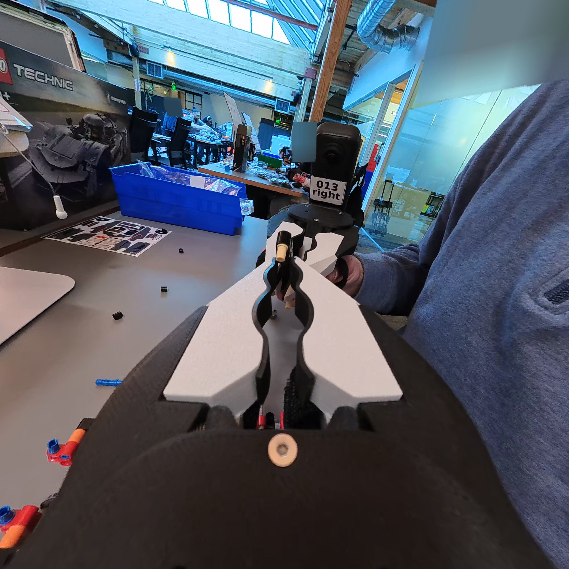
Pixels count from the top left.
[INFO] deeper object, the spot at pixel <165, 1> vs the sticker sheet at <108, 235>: spot at pixel <165, 1>
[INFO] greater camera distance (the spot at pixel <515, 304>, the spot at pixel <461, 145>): spot at pixel <461, 145>
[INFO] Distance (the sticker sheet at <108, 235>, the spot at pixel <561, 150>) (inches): 24.8
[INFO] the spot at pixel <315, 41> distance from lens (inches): 186.5
